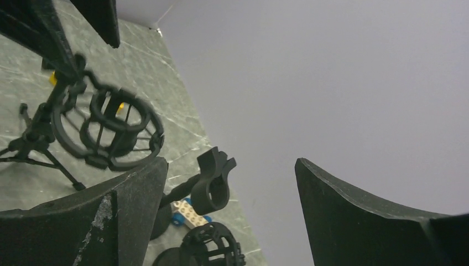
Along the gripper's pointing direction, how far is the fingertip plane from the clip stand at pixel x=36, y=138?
approx. 0.116 m
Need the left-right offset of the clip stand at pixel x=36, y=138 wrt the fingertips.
left: 0.267 m
